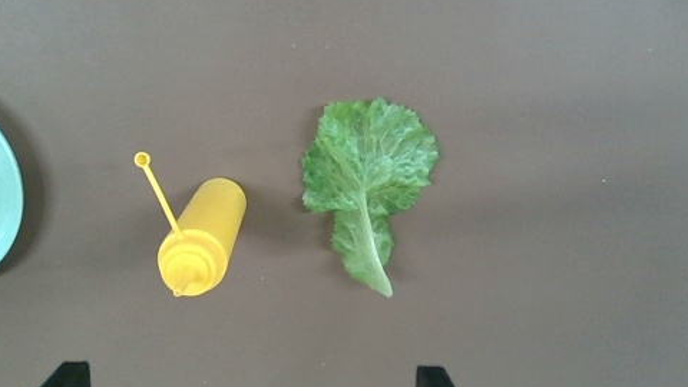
### Seen from the camera, would moving rightward make the gripper's sideways miss of the green lettuce leaf worse?
no

### Which direction, right or left from the camera's perspective, does the yellow squeeze bottle at column 202, row 238 travel if someone pushes it directly away from the green lettuce leaf?
left

### Answer false or true: in the wrist camera view, the gripper is to the left of the yellow squeeze bottle at column 202, row 238.
false

